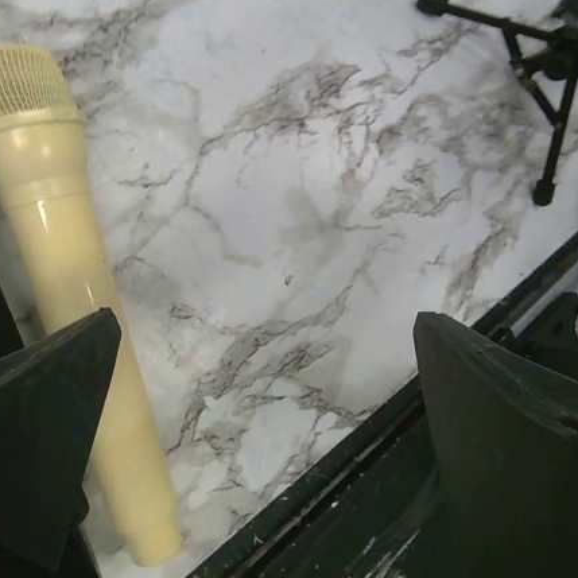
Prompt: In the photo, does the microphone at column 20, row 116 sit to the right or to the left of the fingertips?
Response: left

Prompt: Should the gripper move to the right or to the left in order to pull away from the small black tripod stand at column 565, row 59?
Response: left

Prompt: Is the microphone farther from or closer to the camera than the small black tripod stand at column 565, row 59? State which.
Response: closer

